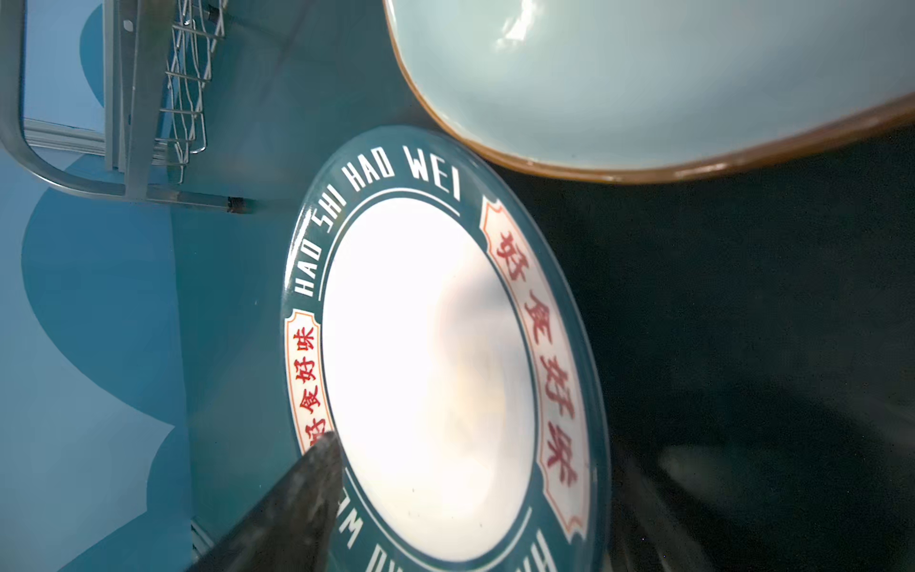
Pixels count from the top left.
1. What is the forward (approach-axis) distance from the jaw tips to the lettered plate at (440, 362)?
4cm.
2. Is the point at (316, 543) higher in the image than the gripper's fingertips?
No.
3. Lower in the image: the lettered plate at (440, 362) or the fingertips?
The fingertips.
